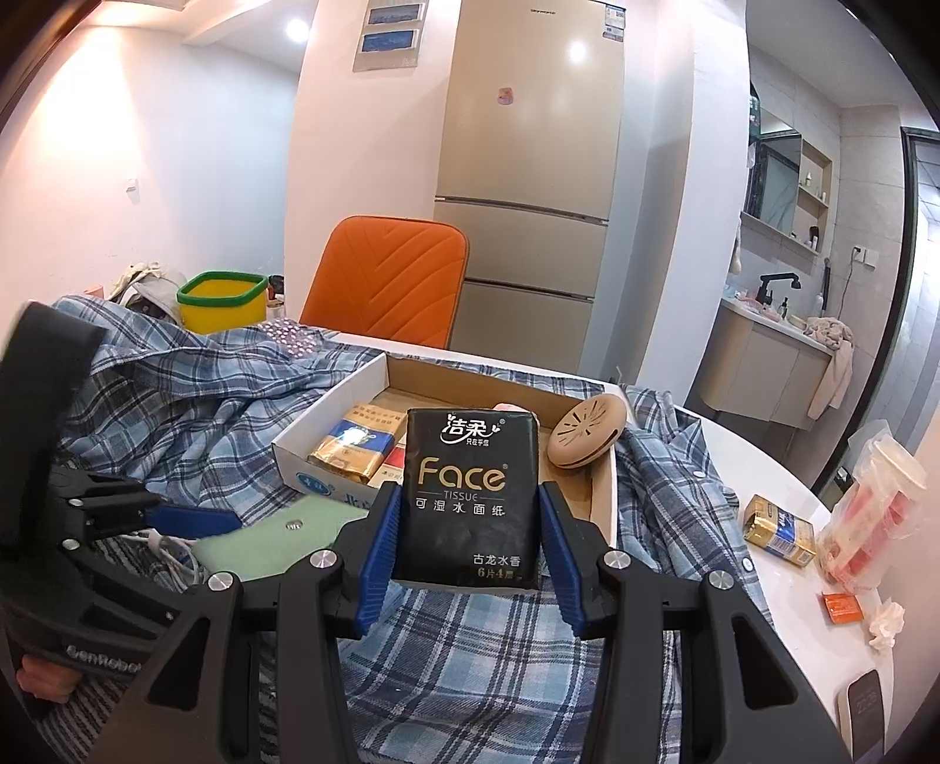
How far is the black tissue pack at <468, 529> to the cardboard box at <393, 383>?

30.3 centimeters.

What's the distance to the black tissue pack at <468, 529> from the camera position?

10.8 centimeters.

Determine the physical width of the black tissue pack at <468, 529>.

4.4 centimeters.

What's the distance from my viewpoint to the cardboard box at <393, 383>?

39.4 centimeters.

